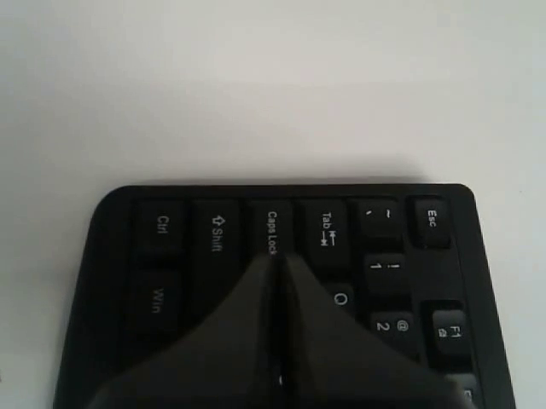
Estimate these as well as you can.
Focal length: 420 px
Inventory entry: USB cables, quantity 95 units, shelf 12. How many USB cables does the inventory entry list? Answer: 95 units
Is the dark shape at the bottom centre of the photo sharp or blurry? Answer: It is blurry, with soft edges.
Tell me the up/down offset of the keyboard near [170, 229] relative to the end effector's line of sight in the wrist image. I need it in m. Leave out the unit. Positive means down. Answer: -0.010
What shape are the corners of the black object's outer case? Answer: The corners are rounded.
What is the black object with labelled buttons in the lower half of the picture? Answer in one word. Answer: Keyboard
